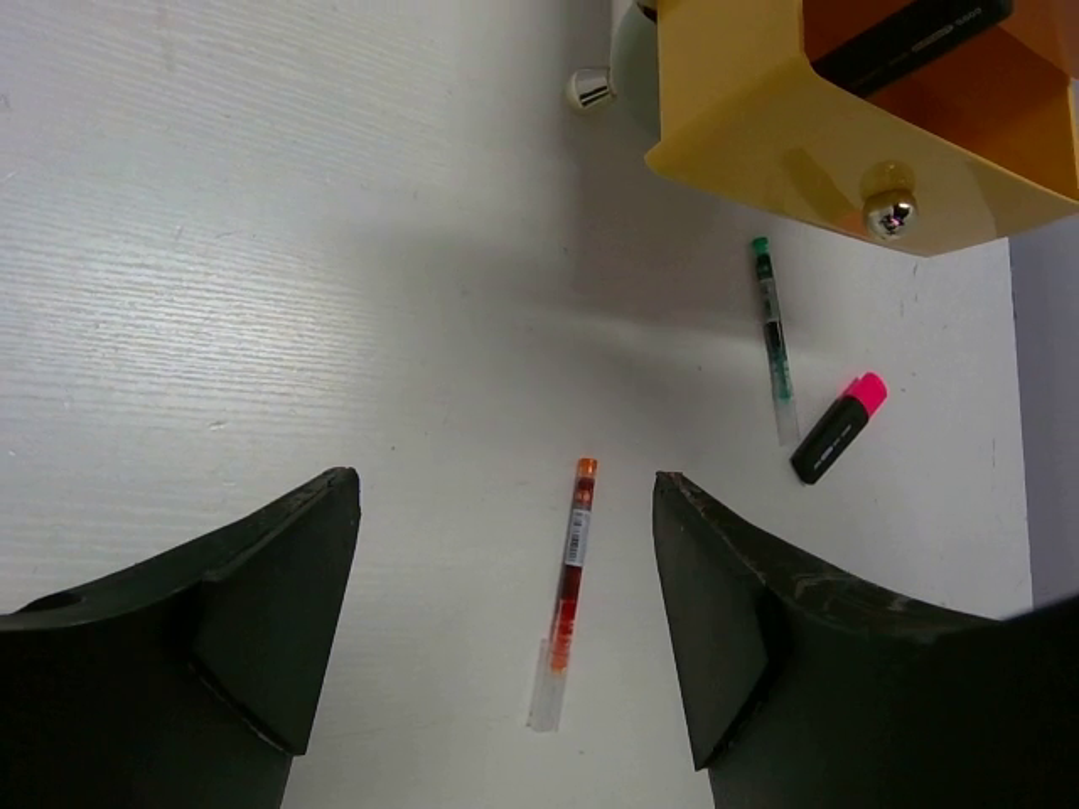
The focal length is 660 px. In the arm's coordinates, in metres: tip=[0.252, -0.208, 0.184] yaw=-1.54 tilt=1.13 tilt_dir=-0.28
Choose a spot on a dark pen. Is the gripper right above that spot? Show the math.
Dark pen: at (774, 329)
Where the gripper would land: (308, 497)
Error right in the picture: about 0.298 m
Error up in the picture: about 0.116 m
Picture right, in the arm's axes = (cos(yaw), sin(yaw)) = (cos(-1.54), sin(-1.54)) = (0.031, -1.000)
Picture up, in the arm's axes = (-sin(yaw), cos(yaw)) = (1.000, 0.031)
Move = error right * picture right + error up * picture up = 0.298 * (0.031, -1.000) + 0.116 * (1.000, 0.031) = (0.125, -0.294) m
Target = tip + move = (0.252, -0.208) + (0.125, -0.294) = (0.377, -0.502) m
Length of the move = sqrt(0.125^2 + (-0.294)^2) = 0.319 m
Lined up (within 0.02 m)? 0.319 >= 0.02, so no
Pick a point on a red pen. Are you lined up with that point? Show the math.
Red pen: at (572, 575)
Where the gripper would land: (308, 497)
Error right in the picture: about 0.136 m
Error up in the picture: about -0.040 m
Picture right, in the arm's axes = (cos(yaw), sin(yaw)) = (cos(-1.54), sin(-1.54)) = (0.031, -1.000)
Picture up, in the arm's axes = (-sin(yaw), cos(yaw)) = (1.000, 0.031)
Move = error right * picture right + error up * picture up = 0.136 * (0.031, -1.000) + (-0.040) * (1.000, 0.031) = (-0.036, -0.137) m
Target = tip + move = (0.252, -0.208) + (-0.036, -0.137) = (0.216, -0.345) m
Length of the move = sqrt((-0.036)^2 + (-0.137)^2) = 0.142 m
Lined up (within 0.02 m)? 0.142 >= 0.02, so no
